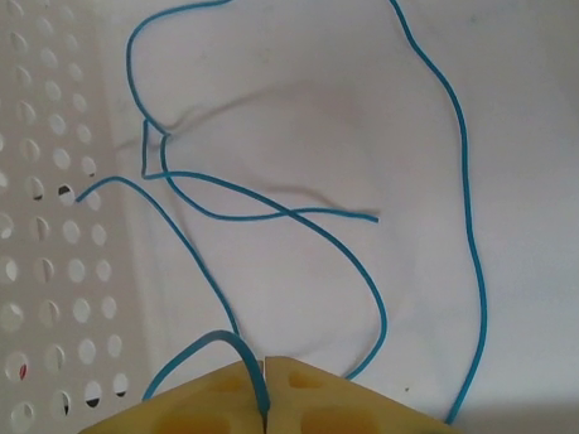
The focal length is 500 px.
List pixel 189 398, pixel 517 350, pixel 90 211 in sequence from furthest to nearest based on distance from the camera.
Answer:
pixel 90 211
pixel 517 350
pixel 189 398

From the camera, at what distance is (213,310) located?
7.95 inches

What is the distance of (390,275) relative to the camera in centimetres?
18.5

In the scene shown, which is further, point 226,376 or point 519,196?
point 519,196

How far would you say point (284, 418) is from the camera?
6.9 centimetres

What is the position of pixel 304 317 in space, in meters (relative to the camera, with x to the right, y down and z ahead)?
(0.005, 0.038, 0.192)

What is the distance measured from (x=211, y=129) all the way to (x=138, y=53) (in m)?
0.055

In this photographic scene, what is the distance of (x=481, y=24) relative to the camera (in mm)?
187

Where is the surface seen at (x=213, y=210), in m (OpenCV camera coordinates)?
(-0.032, -0.003, 0.207)

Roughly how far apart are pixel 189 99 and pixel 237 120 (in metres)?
0.026

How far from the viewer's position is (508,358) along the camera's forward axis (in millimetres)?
172

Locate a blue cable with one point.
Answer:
[463,124]

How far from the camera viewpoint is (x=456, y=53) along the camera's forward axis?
18.8 centimetres

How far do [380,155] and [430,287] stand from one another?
0.051 m

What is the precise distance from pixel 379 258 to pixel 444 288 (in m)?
0.025

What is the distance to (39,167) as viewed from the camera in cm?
17.6

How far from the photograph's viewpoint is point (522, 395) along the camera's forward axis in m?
0.170

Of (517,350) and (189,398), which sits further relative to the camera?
(517,350)
